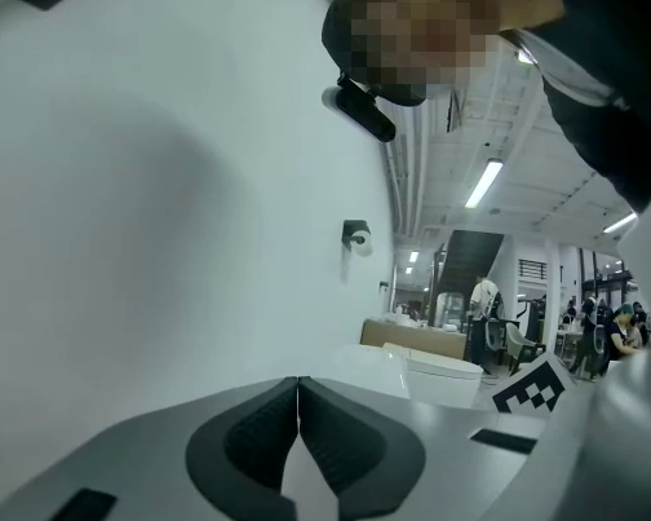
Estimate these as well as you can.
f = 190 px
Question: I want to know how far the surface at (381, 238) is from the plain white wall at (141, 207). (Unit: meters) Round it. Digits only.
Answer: 2.2

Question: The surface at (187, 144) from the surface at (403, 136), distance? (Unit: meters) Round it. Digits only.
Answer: 2.4

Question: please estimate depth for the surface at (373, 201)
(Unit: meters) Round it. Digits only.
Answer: 1.6

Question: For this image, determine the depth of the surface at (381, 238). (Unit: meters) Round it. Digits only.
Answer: 2.2

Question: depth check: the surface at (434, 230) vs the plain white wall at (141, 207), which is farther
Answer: surface at (434, 230)

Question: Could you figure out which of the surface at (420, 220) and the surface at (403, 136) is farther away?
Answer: surface at (420, 220)

